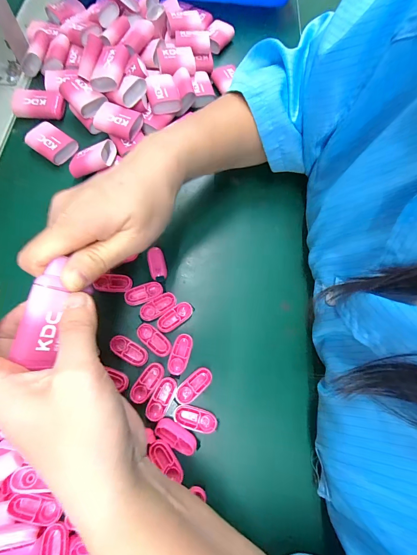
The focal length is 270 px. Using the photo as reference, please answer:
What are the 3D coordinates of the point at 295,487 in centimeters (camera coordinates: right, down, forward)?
(7.2, 17.5, 22.9)

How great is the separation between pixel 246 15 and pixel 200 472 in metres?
0.585

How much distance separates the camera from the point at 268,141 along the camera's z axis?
0.249 meters

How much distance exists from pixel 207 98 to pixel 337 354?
1.034 feet

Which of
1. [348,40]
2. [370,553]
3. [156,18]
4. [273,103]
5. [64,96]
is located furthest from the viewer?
[156,18]

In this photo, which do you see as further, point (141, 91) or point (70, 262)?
point (141, 91)

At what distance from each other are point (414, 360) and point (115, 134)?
1.052 ft

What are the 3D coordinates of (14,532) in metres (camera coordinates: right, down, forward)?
(-0.123, 0.162, 0.174)

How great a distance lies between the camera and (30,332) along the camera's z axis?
0.153 m

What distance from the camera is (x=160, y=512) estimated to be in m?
0.137

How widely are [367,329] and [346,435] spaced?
2.69 inches

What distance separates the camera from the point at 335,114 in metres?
0.218

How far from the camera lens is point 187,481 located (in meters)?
0.221

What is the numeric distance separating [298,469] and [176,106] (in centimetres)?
38.4

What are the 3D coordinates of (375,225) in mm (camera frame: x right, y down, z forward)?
(124, -39, 204)

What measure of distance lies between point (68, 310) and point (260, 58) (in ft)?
0.975

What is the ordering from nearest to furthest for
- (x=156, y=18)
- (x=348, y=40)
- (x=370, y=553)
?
(x=370, y=553), (x=348, y=40), (x=156, y=18)

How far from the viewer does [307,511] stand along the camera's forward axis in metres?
0.221

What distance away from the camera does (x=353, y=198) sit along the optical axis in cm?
20.8

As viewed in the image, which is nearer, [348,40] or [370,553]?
[370,553]

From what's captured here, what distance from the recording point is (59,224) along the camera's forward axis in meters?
0.161

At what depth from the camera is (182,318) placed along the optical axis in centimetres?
24.3

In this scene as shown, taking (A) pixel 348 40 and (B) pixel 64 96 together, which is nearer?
(A) pixel 348 40
